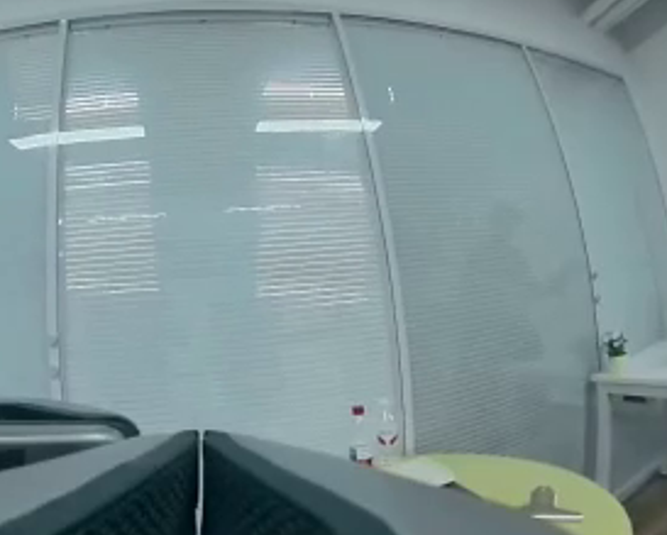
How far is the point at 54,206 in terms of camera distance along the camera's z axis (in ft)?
3.009

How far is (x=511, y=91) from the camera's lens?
1.757m

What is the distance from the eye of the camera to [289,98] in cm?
129.9

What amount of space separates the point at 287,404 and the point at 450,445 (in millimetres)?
660

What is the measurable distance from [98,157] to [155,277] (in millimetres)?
455

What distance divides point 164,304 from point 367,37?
136.9cm

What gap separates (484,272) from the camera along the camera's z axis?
59.24 inches

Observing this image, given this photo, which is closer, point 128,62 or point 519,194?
point 128,62

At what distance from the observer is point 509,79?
5.809 ft

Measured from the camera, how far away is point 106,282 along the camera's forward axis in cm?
96.7

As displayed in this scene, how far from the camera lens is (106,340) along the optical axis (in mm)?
945

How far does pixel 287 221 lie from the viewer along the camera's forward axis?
4.017 ft

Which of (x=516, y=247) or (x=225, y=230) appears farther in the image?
(x=516, y=247)

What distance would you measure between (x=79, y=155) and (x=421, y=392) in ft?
4.705

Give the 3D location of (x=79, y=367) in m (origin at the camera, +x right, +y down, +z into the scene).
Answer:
(-0.732, 0.316, 0.900)

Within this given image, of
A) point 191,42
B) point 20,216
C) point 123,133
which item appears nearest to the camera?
point 20,216

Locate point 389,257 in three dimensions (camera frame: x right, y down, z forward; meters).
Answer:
(0.196, -0.033, 1.340)

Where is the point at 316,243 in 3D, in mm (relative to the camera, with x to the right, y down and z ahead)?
(-54, -81, 1252)

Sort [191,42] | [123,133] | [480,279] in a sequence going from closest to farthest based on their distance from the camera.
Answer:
1. [123,133]
2. [191,42]
3. [480,279]

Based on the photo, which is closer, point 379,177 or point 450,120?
point 379,177

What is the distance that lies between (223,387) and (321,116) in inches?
39.76

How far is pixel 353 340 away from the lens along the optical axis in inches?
49.55

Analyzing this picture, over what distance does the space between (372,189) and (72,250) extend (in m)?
1.052
